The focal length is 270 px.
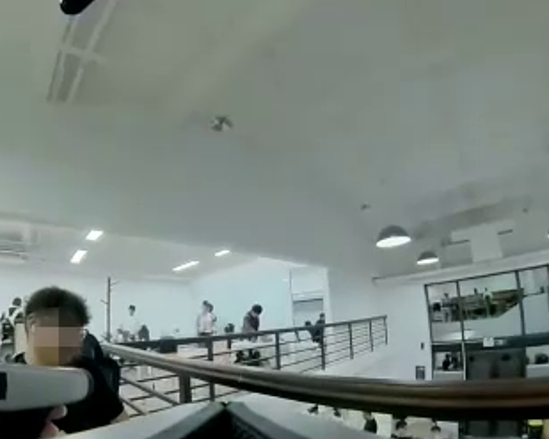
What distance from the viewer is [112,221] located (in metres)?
2.352

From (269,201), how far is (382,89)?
2.045 meters

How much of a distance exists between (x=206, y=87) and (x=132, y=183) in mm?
1259

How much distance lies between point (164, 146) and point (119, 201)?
85.4 centimetres

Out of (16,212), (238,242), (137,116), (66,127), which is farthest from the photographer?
(238,242)

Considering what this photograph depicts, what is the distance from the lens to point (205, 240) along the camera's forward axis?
3122 mm

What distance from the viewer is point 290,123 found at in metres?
3.217

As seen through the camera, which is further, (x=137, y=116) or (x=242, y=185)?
(x=242, y=185)

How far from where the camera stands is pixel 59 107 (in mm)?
2130

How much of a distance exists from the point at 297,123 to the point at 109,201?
2275 millimetres

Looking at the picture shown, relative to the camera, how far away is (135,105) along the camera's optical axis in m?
2.678

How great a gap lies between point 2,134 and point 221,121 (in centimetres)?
202.9

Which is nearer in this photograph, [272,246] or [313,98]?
[313,98]

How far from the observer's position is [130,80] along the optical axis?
2374 mm

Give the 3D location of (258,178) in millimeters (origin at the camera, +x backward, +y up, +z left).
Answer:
(-3847, 585, 220)

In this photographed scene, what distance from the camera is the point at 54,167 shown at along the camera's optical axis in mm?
2012

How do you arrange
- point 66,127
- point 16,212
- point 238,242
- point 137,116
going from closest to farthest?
1. point 16,212
2. point 66,127
3. point 137,116
4. point 238,242

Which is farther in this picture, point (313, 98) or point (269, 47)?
point (313, 98)

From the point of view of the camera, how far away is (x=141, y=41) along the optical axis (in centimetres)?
203.5

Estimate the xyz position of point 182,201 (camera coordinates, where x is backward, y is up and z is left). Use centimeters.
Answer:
(-296.6, 22.7, 104.9)

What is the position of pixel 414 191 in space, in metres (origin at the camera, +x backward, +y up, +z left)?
(-4.313, 0.518, -2.303)

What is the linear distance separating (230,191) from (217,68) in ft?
4.910

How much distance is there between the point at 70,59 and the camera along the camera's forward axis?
181.4 centimetres
